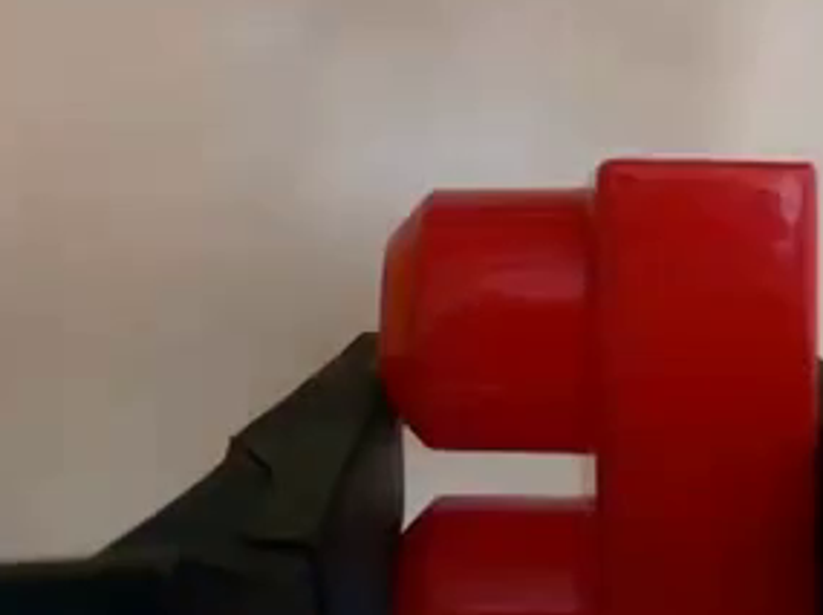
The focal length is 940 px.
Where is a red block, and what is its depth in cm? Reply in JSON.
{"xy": [625, 434], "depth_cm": 7.7}
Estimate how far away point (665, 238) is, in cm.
7.9
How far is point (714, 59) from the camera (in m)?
0.230
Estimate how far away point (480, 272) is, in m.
0.081
